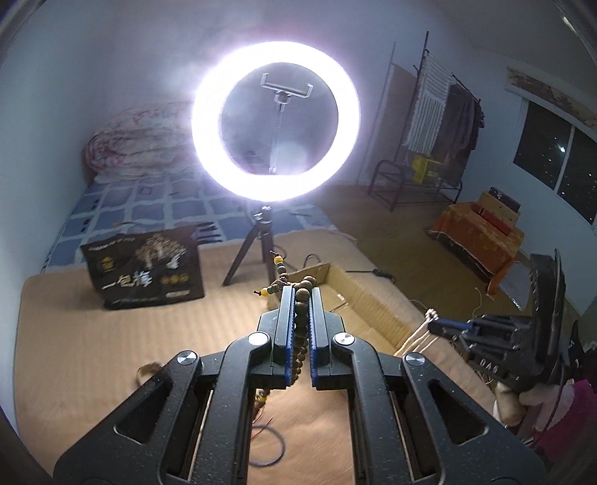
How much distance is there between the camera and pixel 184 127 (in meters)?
0.851

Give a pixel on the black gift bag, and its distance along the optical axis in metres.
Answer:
(144, 272), 0.363 metres

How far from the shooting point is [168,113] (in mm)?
791

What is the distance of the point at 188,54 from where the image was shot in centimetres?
93.3

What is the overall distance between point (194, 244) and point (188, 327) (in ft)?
0.526

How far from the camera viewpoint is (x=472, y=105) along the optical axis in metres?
1.550

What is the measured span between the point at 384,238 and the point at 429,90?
55.59 inches

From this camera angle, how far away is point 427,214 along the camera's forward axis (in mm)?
2047

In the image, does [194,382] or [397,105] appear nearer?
[194,382]

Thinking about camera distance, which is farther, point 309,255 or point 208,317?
point 309,255

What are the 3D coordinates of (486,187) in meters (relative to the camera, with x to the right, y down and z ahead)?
(2.394, -0.618, 2.167)

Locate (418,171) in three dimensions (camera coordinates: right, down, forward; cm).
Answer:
(117.4, -63.3, 199.8)

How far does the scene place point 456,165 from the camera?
6.749 feet

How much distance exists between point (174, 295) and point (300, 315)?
0.387 m

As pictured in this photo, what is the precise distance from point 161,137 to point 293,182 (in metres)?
0.825

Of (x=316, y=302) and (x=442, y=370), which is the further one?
(x=442, y=370)

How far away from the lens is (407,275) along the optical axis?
3.909 feet

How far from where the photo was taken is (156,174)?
0.912 metres
